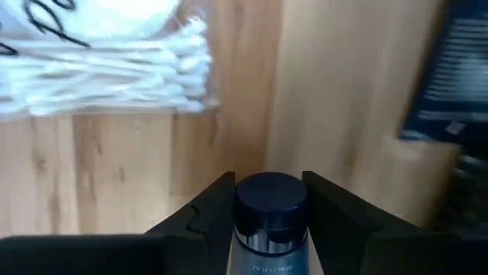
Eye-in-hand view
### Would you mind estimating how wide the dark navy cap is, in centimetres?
2.4

